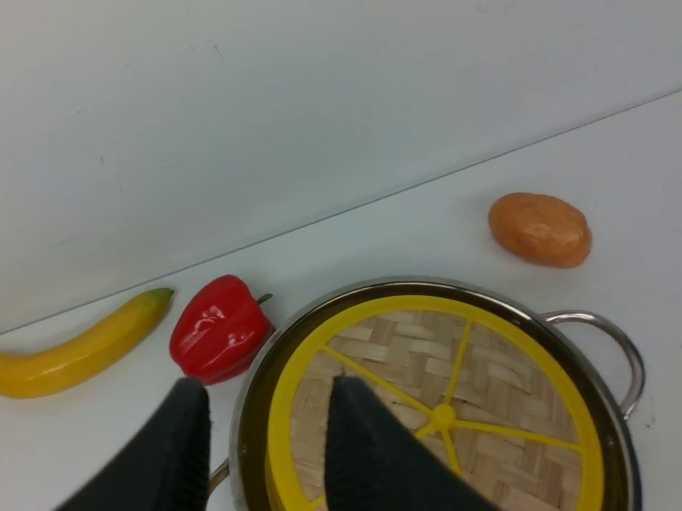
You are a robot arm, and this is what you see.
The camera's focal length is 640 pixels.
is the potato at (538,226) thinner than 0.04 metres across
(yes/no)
no

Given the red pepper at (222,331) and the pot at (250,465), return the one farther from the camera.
the red pepper

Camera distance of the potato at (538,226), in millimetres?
about 576 millimetres

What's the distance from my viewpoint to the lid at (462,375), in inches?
about 17.6 inches

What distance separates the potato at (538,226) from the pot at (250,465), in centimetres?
about 33.4 centimetres

